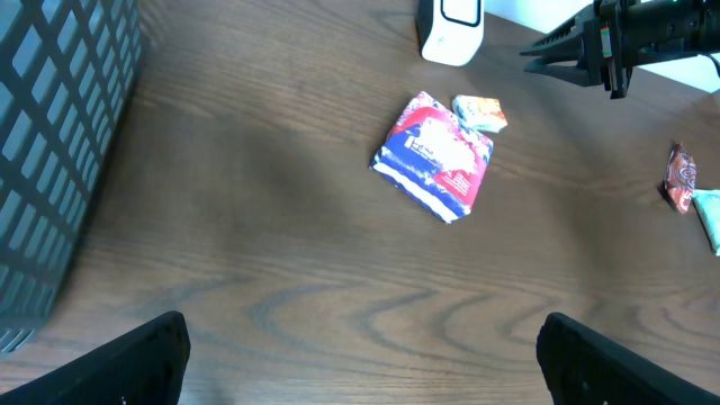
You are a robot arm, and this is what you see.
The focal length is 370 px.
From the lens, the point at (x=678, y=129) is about 79.6 cm away.
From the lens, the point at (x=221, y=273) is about 37.0 cm away.
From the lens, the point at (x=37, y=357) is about 29.9 cm away.
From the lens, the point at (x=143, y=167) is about 37.7 cm away.
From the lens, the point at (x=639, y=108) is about 76.9 cm away.
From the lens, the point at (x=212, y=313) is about 35.6 cm away.
